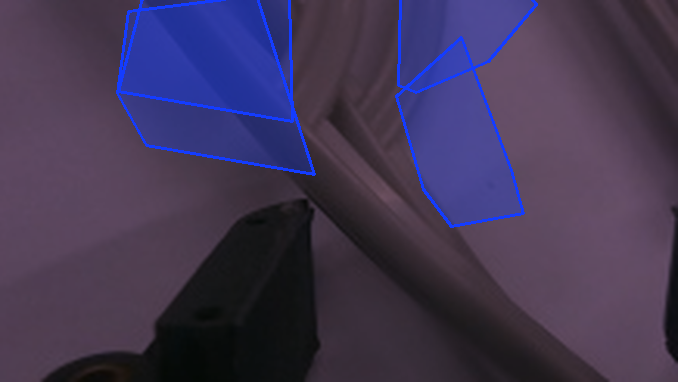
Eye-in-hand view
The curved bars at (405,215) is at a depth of 4 inches.
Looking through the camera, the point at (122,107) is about 5 inches away.
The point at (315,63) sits 4 inches from the camera.
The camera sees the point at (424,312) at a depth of 5 inches.
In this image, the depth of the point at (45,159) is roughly 5 inches.
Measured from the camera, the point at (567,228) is 6 inches away.
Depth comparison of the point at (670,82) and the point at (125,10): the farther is the point at (670,82).
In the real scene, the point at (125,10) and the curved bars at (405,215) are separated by 3 inches, point to point.
